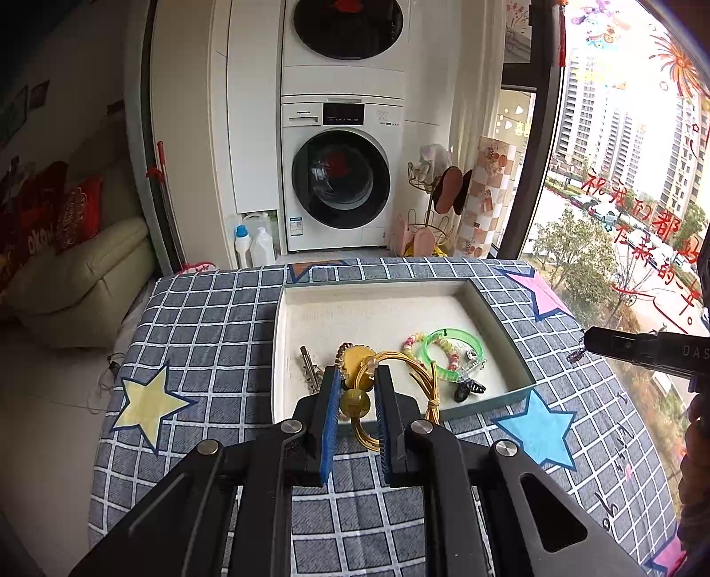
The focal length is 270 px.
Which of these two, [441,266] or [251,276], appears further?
[441,266]

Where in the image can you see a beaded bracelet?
[415, 337]

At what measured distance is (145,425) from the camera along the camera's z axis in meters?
0.22

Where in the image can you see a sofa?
(84, 275)

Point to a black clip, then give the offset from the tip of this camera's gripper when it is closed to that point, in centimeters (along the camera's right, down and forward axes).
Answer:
(467,390), offset (12.1, 6.2, 14.4)

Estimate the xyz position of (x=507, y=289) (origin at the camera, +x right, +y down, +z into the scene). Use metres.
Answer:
(0.279, -0.026, 0.456)

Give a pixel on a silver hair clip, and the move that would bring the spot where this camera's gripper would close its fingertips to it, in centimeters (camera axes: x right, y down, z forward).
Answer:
[308, 368], offset (-5.6, 3.8, 16.9)

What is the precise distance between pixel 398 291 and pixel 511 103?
134.8 cm

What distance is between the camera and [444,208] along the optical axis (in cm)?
120.7

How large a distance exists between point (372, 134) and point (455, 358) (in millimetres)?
1222

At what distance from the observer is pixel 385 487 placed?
0.21m

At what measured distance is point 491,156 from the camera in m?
0.86

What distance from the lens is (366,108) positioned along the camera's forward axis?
1.06 meters

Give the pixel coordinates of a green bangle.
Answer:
(452, 350)

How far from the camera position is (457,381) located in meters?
0.28

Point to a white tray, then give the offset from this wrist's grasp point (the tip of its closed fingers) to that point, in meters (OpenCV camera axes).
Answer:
(368, 310), offset (0.016, -0.024, 0.257)

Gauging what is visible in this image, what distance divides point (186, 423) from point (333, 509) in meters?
0.18

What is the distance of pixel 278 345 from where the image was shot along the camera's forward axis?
1.012ft

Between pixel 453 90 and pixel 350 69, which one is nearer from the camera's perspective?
pixel 350 69

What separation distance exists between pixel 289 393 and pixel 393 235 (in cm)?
136.3

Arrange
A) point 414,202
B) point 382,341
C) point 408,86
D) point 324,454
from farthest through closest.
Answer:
point 414,202, point 408,86, point 382,341, point 324,454

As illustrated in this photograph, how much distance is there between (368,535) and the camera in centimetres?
17.3

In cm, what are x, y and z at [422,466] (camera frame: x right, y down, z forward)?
(1.8, 4.5, 6.5)
